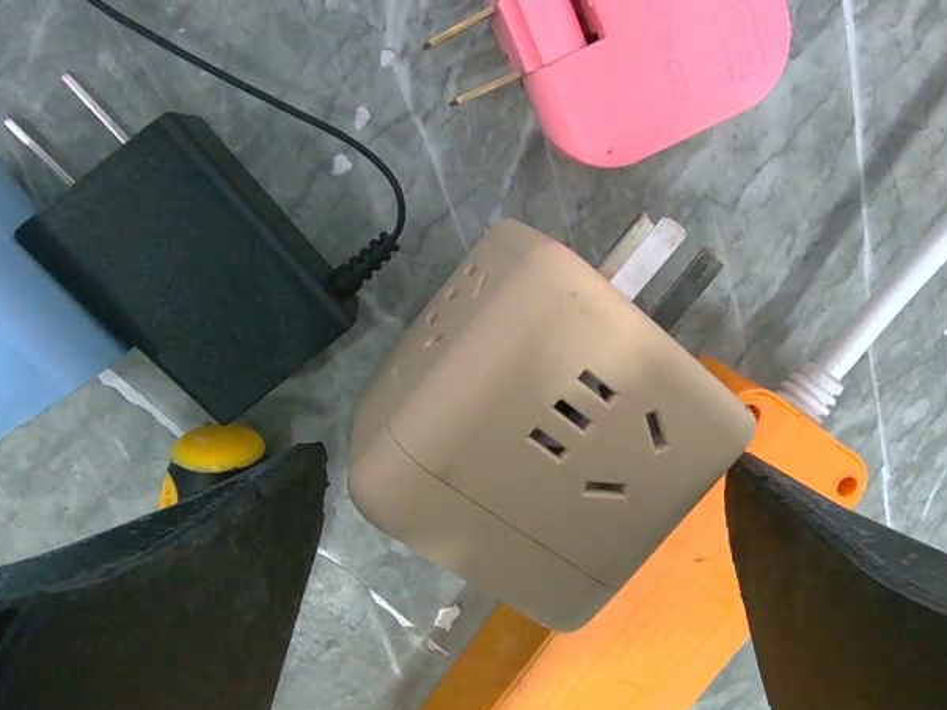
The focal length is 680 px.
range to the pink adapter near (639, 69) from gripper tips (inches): 3
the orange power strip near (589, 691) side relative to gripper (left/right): right
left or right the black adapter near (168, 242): left
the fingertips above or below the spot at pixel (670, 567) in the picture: above
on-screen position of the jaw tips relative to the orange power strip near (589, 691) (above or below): above
